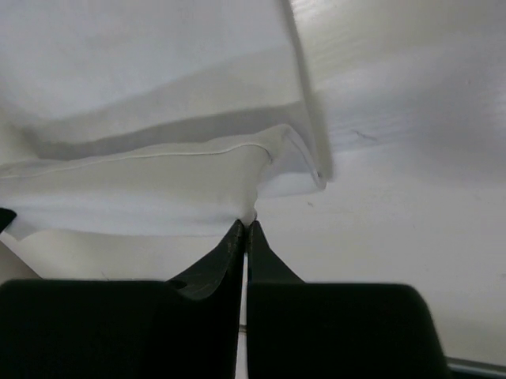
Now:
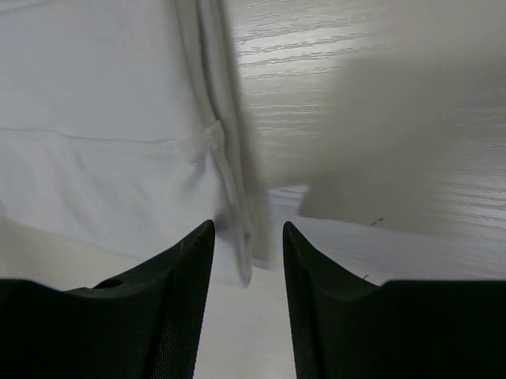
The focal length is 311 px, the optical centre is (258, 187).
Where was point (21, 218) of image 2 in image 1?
[39, 117]
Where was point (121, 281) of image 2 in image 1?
on the gripper
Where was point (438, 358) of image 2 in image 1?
on the gripper
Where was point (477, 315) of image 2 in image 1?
on the gripper
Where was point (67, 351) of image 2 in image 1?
on the gripper
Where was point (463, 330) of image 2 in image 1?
on the gripper
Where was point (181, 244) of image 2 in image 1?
on the gripper
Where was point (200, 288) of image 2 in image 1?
on the gripper
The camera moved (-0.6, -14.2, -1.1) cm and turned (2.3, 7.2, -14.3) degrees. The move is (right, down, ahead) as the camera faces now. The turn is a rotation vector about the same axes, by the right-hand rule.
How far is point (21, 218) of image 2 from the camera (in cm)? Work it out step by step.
In image 1: (39, 117)
Lens distortion: small
Without the rotation = (39, 117) rotated by (-2.3, -7.2, 14.3) degrees = (4, 62)
Parallax in y = 62 - 218 = -156 px
Pixels from centre = 62 - 187 = -125 px
Depth = (focal length · move down - pixels from centre · move ahead) / parallax = (311 · (-14.2) - (-125) · (-1.1)) / (-156) = (-4416.2 - 137.5) / (-156) = -4553.7 / (-156) = 29.2 cm
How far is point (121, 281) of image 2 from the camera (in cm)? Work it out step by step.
In image 1: it moves with the camera, so can't triangulate
Estimated depth ≈ 7.8 cm
